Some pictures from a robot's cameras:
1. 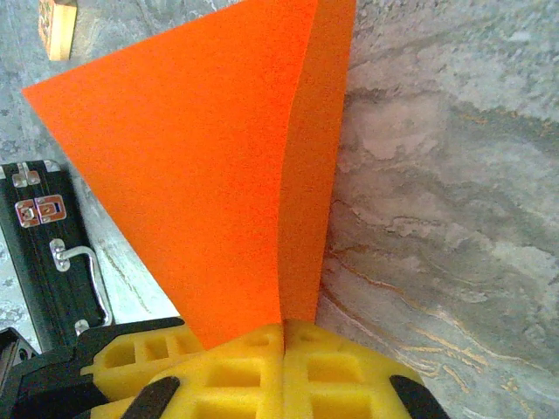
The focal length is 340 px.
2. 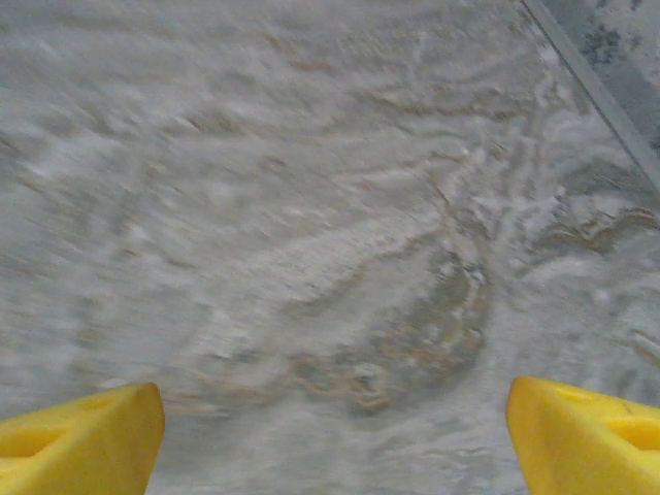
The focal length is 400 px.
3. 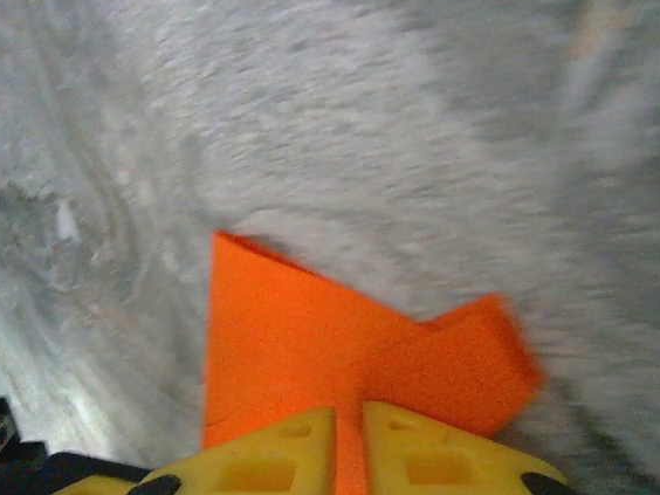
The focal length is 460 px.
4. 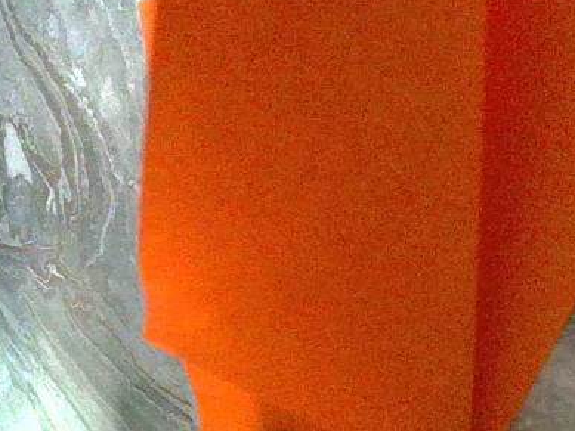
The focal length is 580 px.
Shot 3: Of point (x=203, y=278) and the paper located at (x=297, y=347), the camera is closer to the paper located at (x=297, y=347).
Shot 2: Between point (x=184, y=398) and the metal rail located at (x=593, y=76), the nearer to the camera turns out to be point (x=184, y=398).
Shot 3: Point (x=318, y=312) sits 98 mm from the camera.
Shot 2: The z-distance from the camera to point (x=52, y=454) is 62 mm.
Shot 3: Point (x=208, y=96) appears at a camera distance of 113 mm.
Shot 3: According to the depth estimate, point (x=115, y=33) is 137 mm from the camera.
